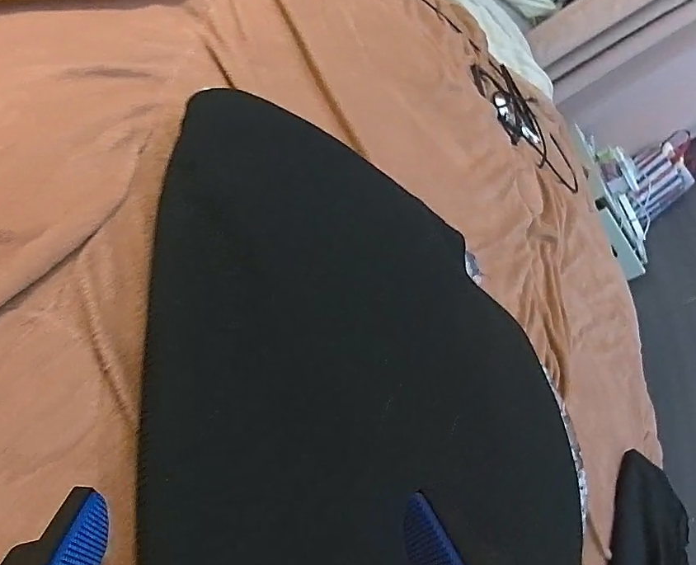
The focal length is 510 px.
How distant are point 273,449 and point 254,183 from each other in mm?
104

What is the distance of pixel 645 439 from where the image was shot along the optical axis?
2.036 ft

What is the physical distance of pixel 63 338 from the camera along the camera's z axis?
14.8 cm

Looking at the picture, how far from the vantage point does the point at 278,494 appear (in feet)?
0.481

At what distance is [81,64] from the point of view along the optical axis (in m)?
0.201

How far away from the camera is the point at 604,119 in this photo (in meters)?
1.486

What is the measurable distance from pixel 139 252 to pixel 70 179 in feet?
0.135

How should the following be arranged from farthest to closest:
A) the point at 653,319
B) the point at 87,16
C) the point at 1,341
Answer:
the point at 653,319
the point at 87,16
the point at 1,341

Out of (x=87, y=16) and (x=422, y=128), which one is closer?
(x=87, y=16)

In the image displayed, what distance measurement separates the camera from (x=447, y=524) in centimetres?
8.6

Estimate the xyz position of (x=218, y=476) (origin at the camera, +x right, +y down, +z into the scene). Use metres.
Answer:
(-0.039, 0.059, 0.144)

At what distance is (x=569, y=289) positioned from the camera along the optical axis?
0.526 meters

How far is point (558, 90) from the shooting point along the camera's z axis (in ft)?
4.736

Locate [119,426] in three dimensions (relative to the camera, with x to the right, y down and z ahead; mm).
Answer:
(-74, 47, 150)

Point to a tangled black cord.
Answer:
(513, 108)

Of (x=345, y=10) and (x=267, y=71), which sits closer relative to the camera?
(x=267, y=71)

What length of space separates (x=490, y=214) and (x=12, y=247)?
0.379m

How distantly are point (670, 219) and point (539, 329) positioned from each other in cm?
151.2
